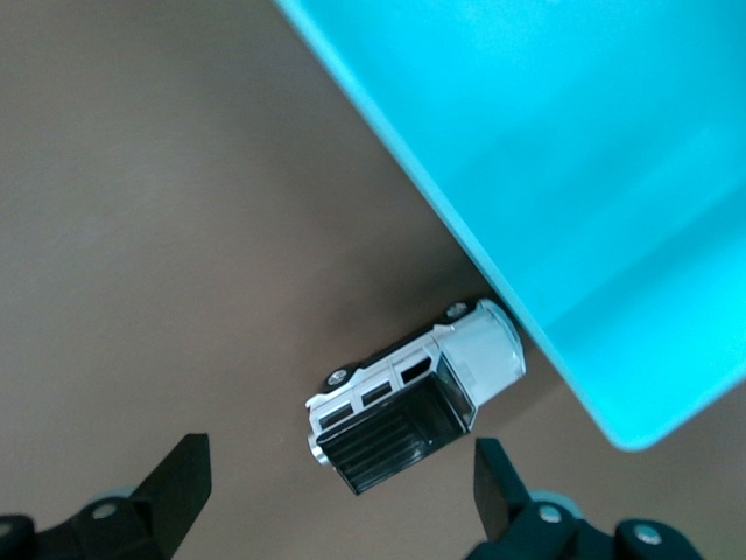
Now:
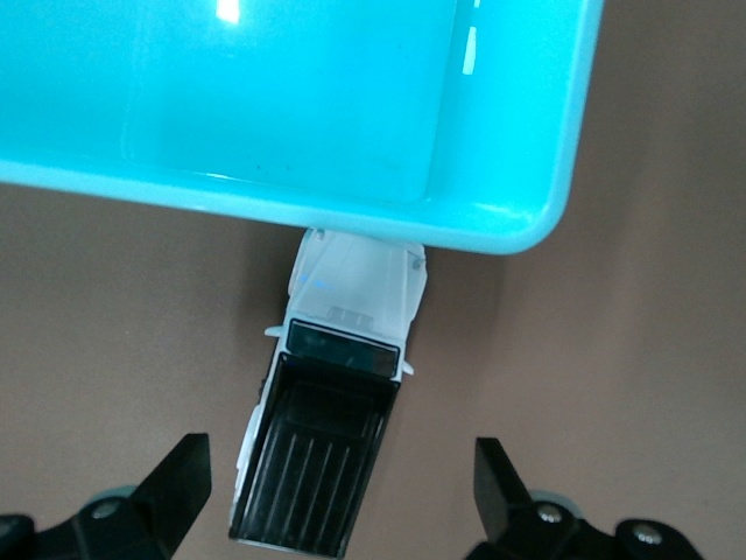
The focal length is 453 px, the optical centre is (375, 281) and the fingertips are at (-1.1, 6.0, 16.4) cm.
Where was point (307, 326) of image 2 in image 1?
[446, 363]
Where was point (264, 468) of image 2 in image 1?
[370, 420]
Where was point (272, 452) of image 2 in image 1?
[381, 415]
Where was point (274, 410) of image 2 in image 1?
[404, 396]
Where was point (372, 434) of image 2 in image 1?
[435, 445]
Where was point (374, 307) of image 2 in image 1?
[478, 374]
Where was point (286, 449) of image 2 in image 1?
[389, 419]
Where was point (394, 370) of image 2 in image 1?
[469, 421]
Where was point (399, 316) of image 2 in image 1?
[484, 390]
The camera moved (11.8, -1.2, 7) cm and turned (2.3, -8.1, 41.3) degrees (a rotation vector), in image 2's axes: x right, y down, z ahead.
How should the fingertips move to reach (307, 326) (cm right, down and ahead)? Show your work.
Same point in image 1: (446, 363)
Lens distortion: small
With the camera's turn undone = (446, 363) rotated by (-2.3, 8.1, -41.3) degrees = (554, 291)
Shift in x = 554 - 307 = 247 px
Pixels from centre = 554 - 375 = 179 px
Depth = (focal length * move right - pixels from centre * move ahead) / shift = (453 * 11.8 - 179 * 7) / 247 = (5345.4 - 1253) / 247 = 4092.4 / 247 = 16.6 cm
Right of the camera = (x - centre x) * depth / focal length = (307 - 375) * 16.6 / 453 = -2.5 cm
Down from the camera = (y - centre y) * depth / focal length = (326 - 281) * 16.6 / 453 = 1.6 cm
From the fingertips = (right, down, depth) - fingertips = (-2.5, 1.6, 16.6) - (-1.1, 6.0, 16.4) = (-1.4, -4.4, 0.2) cm
Is that point where the fingertips would close? no
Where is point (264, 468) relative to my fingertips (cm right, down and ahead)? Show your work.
Same point in image 1: (370, 420)
Lens distortion: small
With the camera's turn undone = (370, 420) rotated by (-2.3, 8.1, -41.3) degrees = (533, 387)
Shift in x = 533 - 264 = 269 px
Pixels from centre = 533 - 375 = 158 px
Depth = (focal length * move right - pixels from centre * move ahead) / shift = (453 * 11.8 - 158 * 7) / 269 = (5345.4 - 1106) / 269 = 4239.4 / 269 = 15.8 cm
Right of the camera = (x - centre x) * depth / focal length = (264 - 375) * 15.8 / 453 = -3.9 cm
Down from the camera = (y - centre y) * depth / focal length = (468 - 281) * 15.8 / 453 = 6.5 cm
From the fingertips = (right, down, depth) - fingertips = (-3.9, 6.5, 15.8) - (-1.1, 6.0, 16.4) = (-2.8, 0.5, -0.6) cm
Is that point where the fingertips would close? maybe
